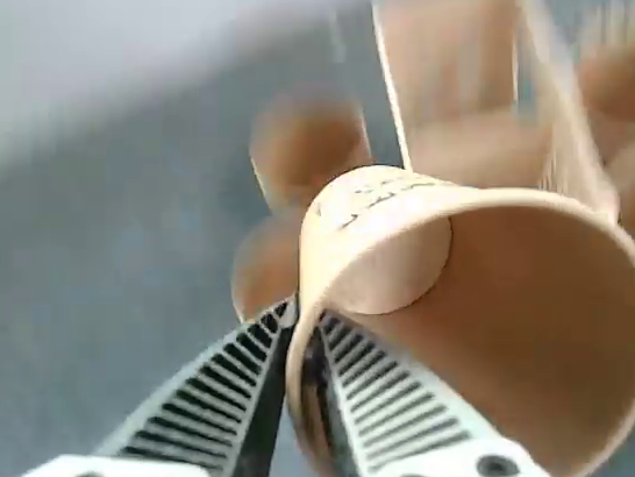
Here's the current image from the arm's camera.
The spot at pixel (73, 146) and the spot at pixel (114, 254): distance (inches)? Roughly 4.9 inches.
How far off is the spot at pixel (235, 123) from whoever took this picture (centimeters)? Looks like 45.2 centimeters.
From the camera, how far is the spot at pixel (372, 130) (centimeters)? I'd estimate 41.8 centimeters.
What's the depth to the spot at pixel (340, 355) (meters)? Estimated at 0.111 meters.
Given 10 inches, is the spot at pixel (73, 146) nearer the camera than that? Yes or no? no
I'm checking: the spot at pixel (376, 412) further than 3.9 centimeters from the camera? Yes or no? yes
